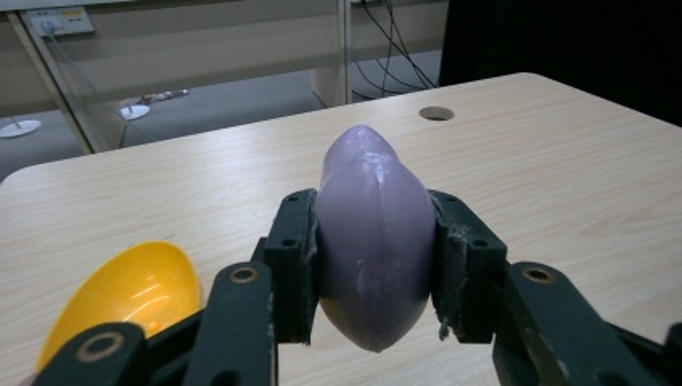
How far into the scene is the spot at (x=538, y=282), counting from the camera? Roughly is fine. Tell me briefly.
The depth of the spot at (x=538, y=282) is 0.07 metres.
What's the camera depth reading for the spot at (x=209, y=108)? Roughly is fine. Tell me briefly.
The distance from the camera to the spot at (x=209, y=108) is 2.29 metres.
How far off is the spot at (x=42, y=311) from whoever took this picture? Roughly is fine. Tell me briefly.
From where the picture was taken, the spot at (x=42, y=311) is about 0.26 metres away.
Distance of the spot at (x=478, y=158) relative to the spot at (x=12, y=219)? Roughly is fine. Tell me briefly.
From the spot at (x=12, y=219) to the spot at (x=478, y=158) it is 0.50 metres.
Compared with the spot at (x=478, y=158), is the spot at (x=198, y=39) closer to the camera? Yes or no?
No.
